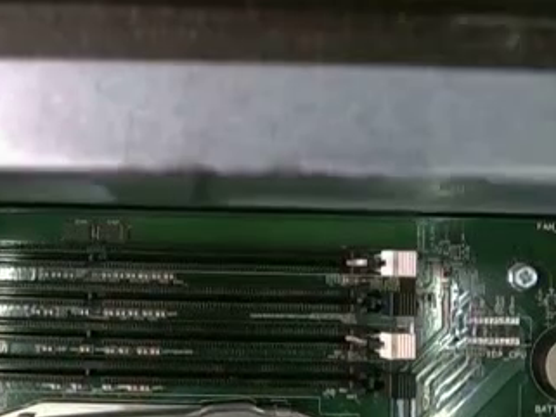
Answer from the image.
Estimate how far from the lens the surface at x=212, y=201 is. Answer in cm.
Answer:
17.8 cm
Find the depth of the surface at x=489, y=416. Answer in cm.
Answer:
19.5 cm
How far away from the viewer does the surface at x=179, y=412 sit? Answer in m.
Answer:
0.182 m
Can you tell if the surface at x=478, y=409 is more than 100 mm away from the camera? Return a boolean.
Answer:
true
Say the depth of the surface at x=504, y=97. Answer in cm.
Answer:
4.3 cm
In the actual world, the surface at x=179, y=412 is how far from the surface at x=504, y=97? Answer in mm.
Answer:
157 mm
